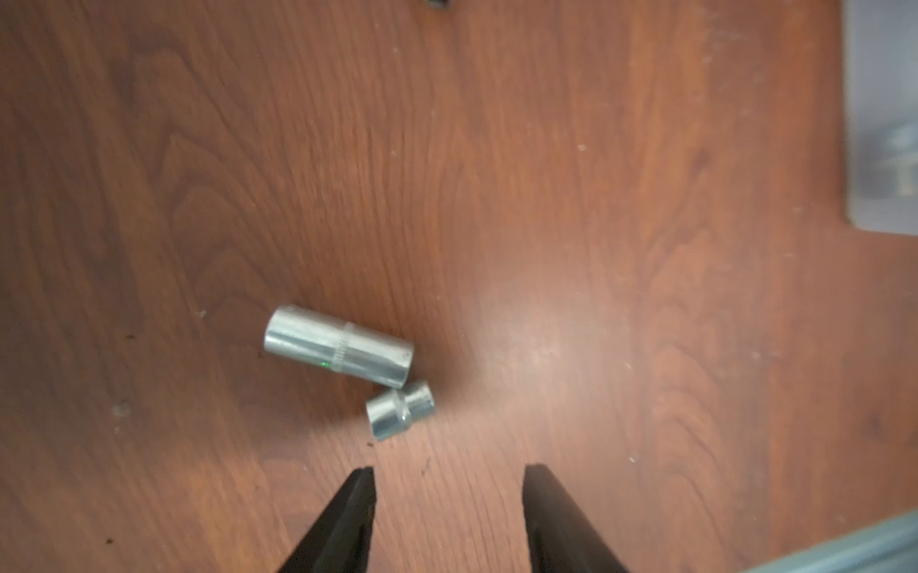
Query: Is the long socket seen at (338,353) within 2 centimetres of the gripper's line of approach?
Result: No.
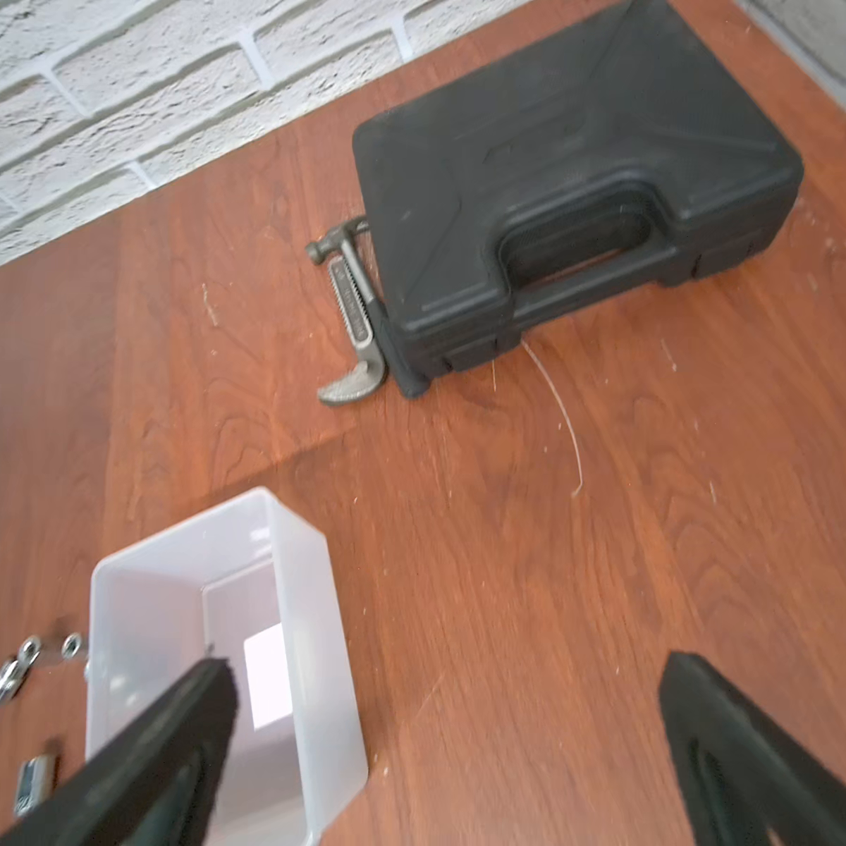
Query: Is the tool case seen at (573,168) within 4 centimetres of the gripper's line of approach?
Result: No.
